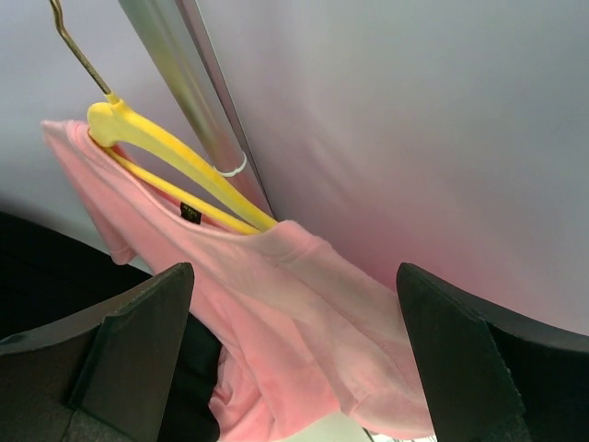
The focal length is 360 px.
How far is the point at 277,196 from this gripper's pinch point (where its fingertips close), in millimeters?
370

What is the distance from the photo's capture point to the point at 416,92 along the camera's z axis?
0.560 feet

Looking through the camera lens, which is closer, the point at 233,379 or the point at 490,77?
the point at 490,77

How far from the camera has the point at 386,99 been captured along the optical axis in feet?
0.63

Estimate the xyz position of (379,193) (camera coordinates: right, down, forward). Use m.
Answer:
(0.059, -0.022, 0.260)

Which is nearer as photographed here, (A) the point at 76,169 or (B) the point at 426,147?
(B) the point at 426,147

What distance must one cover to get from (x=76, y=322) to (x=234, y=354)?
0.43 m

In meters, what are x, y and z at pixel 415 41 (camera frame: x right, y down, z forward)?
(0.050, -0.079, 0.153)

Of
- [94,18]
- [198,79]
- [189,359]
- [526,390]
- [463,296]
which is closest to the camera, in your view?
[526,390]

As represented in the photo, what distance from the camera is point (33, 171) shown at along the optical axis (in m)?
0.39

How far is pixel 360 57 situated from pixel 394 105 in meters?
0.03

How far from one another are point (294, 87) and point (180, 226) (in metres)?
0.13

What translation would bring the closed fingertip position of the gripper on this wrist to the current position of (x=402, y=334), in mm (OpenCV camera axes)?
(52, 33, 24)

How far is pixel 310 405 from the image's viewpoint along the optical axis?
0.49 metres

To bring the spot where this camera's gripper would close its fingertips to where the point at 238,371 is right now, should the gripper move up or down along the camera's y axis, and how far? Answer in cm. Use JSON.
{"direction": "down", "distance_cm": 18.2}

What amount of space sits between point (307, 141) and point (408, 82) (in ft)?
0.47

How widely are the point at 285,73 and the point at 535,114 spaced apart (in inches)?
7.03

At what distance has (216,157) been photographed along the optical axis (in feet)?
0.68

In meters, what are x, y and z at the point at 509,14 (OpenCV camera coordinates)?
(0.069, -0.069, 0.117)

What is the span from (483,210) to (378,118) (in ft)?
0.25

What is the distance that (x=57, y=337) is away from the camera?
74 millimetres

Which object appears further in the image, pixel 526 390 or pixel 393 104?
pixel 393 104

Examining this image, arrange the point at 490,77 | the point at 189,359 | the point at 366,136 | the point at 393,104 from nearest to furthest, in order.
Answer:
the point at 490,77 → the point at 393,104 → the point at 366,136 → the point at 189,359

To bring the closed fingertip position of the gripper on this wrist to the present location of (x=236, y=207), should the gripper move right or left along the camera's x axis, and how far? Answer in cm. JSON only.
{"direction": "left", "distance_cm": 3.1}

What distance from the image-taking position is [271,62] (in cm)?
27.2

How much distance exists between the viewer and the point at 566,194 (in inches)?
5.46

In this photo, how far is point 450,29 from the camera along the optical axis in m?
0.14
